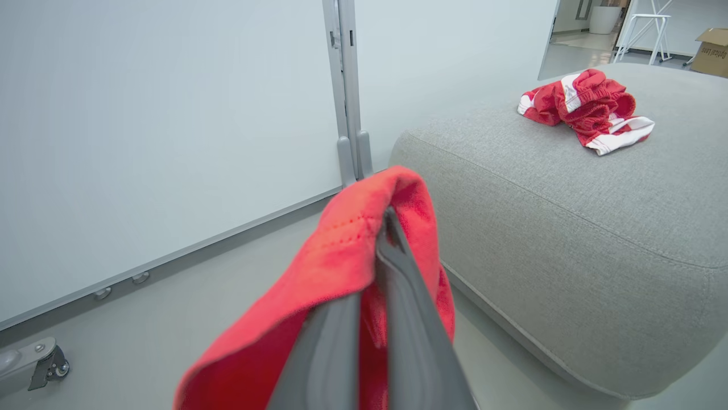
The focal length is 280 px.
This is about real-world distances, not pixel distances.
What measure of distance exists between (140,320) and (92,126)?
0.42 metres

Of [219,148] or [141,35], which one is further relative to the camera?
[219,148]

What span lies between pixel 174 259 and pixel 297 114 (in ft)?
1.70

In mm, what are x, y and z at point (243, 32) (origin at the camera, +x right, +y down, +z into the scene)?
(-242, -327, 549)

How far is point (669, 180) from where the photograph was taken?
0.34m

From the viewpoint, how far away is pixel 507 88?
112.5 cm

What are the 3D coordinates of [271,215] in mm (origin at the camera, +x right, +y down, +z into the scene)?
(-259, 55, 776)

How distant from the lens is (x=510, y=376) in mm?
484

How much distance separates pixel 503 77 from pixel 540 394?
41.05 inches

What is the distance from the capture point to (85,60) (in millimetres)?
435

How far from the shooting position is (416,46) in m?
0.79

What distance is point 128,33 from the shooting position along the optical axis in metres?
0.45

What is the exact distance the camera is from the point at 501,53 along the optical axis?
3.316 feet

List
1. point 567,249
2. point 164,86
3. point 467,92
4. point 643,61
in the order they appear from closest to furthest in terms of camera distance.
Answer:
point 567,249, point 164,86, point 467,92, point 643,61

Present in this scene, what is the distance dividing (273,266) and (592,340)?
64.2 cm

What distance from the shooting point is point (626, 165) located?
0.37m

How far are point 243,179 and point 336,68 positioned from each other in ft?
1.19

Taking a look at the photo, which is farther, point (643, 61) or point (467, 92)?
point (643, 61)

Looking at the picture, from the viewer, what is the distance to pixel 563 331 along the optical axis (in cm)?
37.2

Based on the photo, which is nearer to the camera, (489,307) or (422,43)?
(489,307)

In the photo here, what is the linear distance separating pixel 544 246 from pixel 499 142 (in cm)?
18.6

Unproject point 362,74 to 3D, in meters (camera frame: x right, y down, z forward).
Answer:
(-0.005, -0.322, 0.739)

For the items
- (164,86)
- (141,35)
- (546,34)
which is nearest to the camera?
(141,35)
